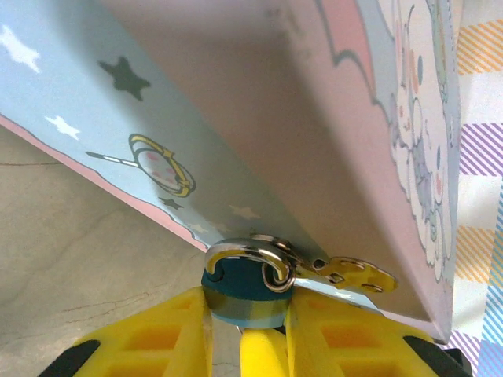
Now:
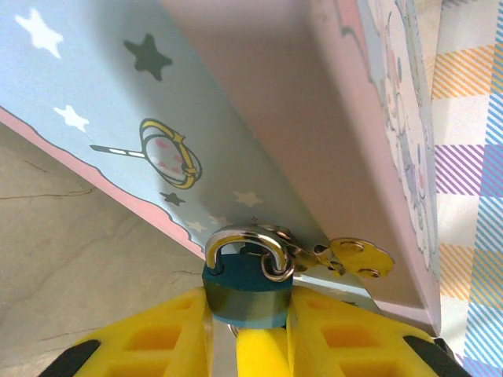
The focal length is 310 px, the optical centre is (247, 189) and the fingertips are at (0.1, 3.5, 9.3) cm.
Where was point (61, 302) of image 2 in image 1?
[81, 274]
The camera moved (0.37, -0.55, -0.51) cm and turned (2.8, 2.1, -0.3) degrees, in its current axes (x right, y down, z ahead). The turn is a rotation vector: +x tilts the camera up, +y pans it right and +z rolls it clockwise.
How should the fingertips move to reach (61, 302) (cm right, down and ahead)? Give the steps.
In image 1: (81, 274)
Lens distortion: small, but the shift is too small to rely on once the turn is undone
Depth by eye ≈ 10.4 cm
Right of the camera = (x - centre x) · depth / focal length = (61 - 247) · 10.4 / 310 = -6.2 cm
Down from the camera = (y - centre y) · depth / focal length = (302 - 189) · 10.4 / 310 = 3.8 cm
From the fingertips = (right, down, depth) - fingertips = (-6.2, 3.8, 10.4) - (0.1, 3.5, 9.3) = (-6.3, 0.3, 1.1) cm
Between the fingers? no
